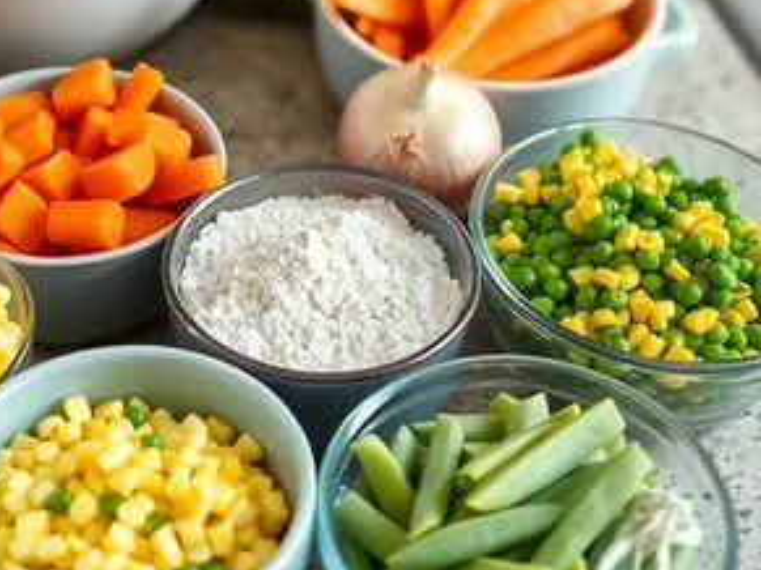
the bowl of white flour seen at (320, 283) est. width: 120 mm
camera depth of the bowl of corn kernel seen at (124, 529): 797 mm
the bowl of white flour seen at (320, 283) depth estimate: 891 mm
